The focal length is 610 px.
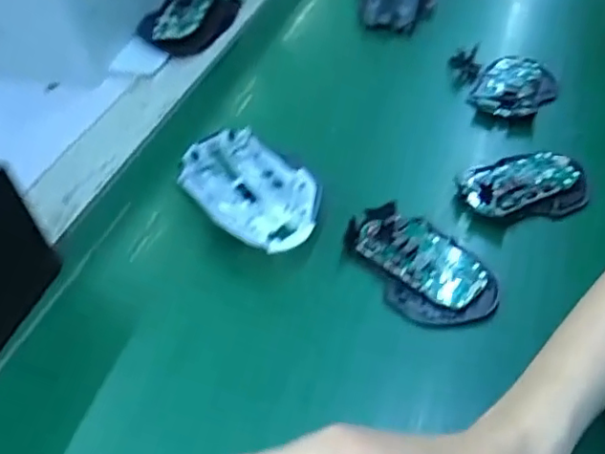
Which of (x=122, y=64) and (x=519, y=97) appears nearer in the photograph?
(x=519, y=97)

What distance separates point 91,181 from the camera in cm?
51.9

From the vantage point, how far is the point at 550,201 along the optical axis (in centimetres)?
45.2

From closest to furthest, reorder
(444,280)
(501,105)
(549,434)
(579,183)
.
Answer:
1. (549,434)
2. (444,280)
3. (579,183)
4. (501,105)

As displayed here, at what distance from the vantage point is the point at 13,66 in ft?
2.09

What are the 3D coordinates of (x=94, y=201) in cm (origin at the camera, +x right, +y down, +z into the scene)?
(-15.3, -1.8, 50.5)

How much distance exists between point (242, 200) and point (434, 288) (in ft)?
0.54

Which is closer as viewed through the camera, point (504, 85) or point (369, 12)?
point (504, 85)

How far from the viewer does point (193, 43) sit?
0.65m

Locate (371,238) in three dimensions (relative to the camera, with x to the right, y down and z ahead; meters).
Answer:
(0.049, 0.008, 0.421)

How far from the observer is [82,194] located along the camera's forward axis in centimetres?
50.5

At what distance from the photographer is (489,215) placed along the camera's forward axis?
0.45m

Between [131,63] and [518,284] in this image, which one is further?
[131,63]

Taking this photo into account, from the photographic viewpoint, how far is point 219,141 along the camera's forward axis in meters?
0.48

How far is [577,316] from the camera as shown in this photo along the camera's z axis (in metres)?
0.30

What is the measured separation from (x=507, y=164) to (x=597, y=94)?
23.5 centimetres

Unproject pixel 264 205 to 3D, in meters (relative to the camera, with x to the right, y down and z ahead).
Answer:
(-0.025, -0.015, 0.468)

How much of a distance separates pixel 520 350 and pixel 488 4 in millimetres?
486

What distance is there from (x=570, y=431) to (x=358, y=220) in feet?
0.81

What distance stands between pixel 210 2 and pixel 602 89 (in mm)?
428

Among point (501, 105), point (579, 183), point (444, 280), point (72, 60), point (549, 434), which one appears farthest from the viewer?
point (72, 60)

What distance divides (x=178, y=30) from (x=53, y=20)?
0.11 metres

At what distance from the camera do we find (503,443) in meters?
0.21
